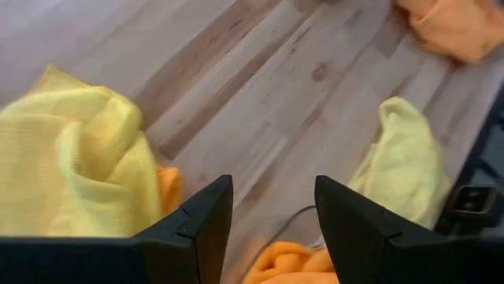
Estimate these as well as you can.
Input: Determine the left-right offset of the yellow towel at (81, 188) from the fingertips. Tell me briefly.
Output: Approximately 135 mm left.
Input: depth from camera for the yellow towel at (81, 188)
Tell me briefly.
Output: About 183 mm from the camera.
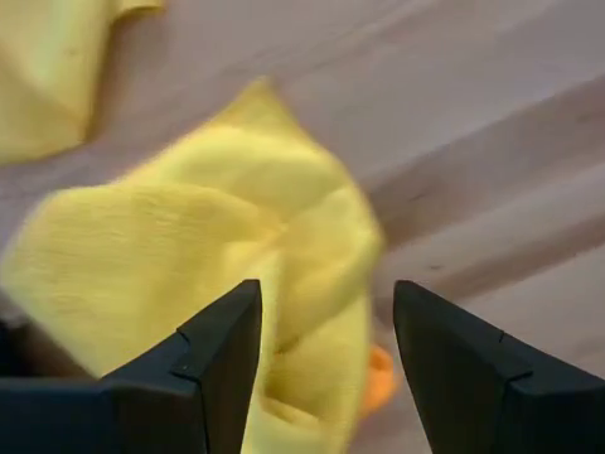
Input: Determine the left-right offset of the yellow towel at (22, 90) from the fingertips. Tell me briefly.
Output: Approximately 157 mm left.
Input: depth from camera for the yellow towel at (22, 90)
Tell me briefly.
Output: About 217 mm from the camera.
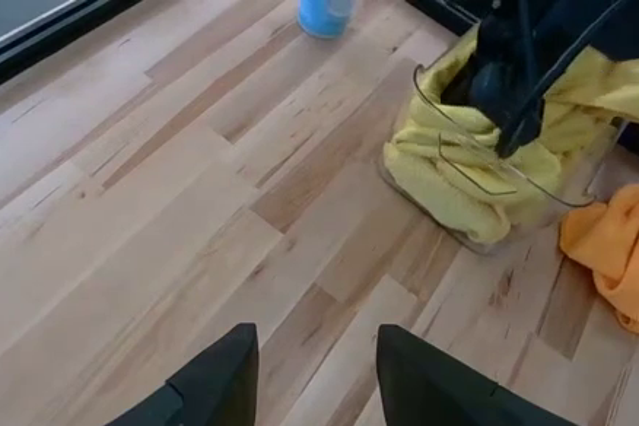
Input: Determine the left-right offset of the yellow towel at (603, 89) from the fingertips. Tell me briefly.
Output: Approximately 246 mm right.
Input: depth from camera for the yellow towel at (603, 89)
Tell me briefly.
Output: About 372 mm from the camera.
